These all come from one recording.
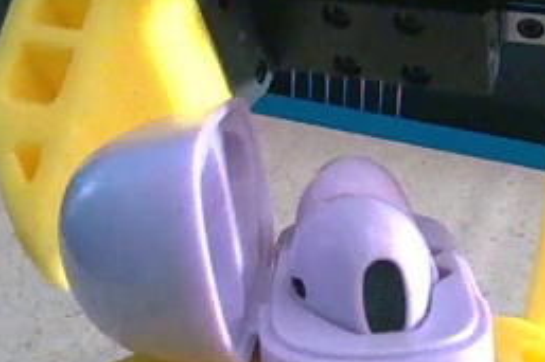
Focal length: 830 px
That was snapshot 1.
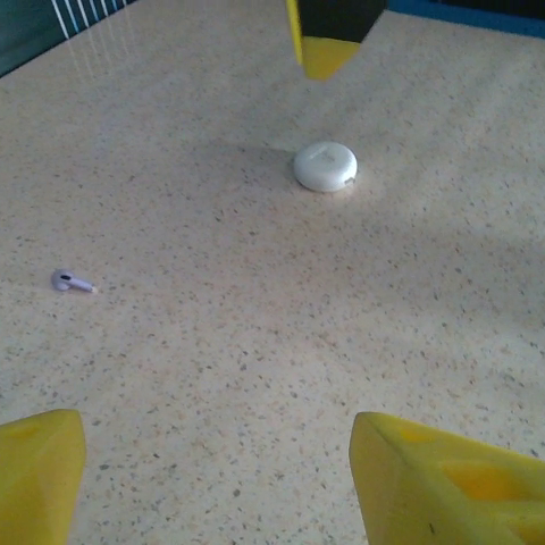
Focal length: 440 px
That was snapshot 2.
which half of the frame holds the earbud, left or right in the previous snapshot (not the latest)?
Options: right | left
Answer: right
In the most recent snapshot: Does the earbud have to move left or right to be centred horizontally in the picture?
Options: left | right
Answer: right
